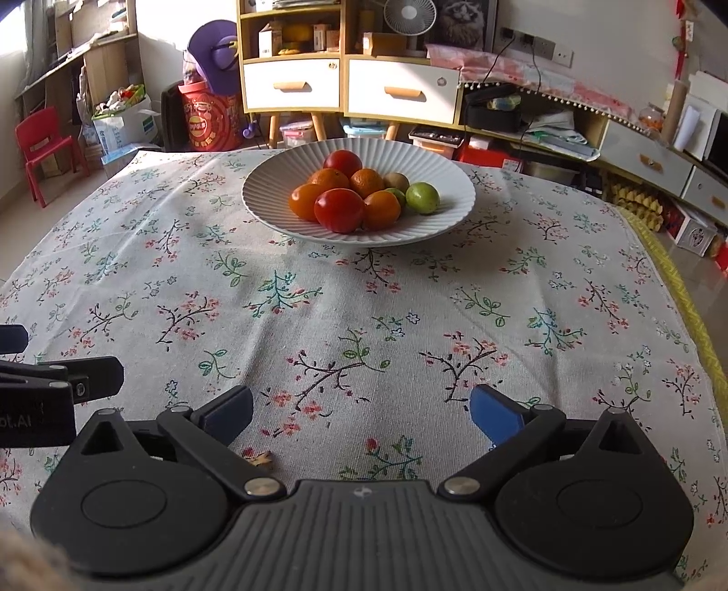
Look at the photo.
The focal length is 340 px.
farther from viewpoint the surface at 360,162 vs the surface at 523,445	the surface at 360,162
farther from viewpoint the surface at 229,378 vs the surface at 442,118	the surface at 442,118
farther from viewpoint the surface at 372,568 vs the surface at 527,61	the surface at 527,61
the surface at 325,51 depth value	93 centimeters
the surface at 372,568 distance from the surface at 325,51	130 centimeters
the surface at 360,162 → the surface at 523,445 length	30 centimeters
